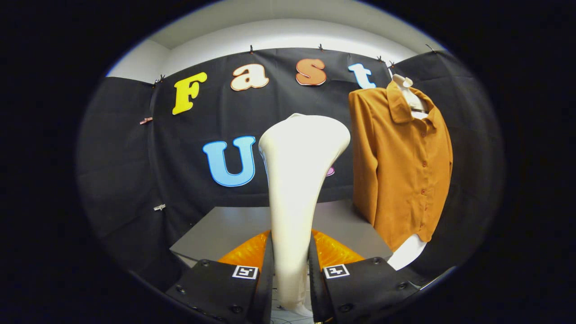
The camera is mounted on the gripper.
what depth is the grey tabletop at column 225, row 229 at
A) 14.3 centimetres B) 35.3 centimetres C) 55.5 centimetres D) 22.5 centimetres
B
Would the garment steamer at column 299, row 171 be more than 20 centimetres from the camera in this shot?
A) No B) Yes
A
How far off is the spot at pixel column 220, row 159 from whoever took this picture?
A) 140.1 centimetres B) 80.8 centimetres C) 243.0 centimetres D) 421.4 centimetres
B
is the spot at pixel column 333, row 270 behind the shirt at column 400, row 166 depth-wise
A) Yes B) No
B
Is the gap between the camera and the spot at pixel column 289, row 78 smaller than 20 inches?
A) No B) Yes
A
